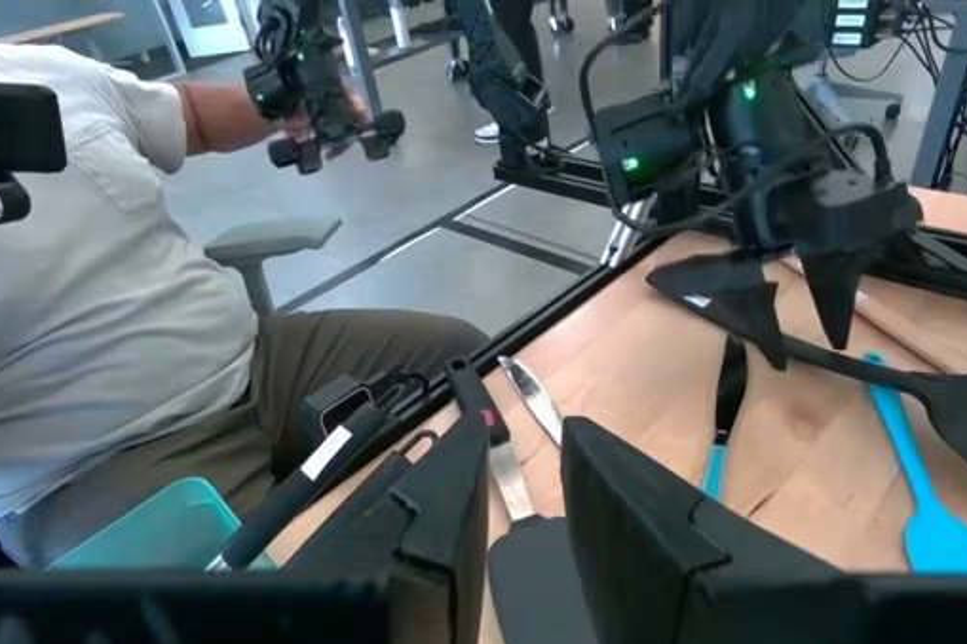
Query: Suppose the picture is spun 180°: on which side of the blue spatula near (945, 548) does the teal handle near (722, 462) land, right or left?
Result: right
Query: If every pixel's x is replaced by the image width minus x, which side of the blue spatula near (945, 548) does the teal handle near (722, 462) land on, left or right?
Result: right
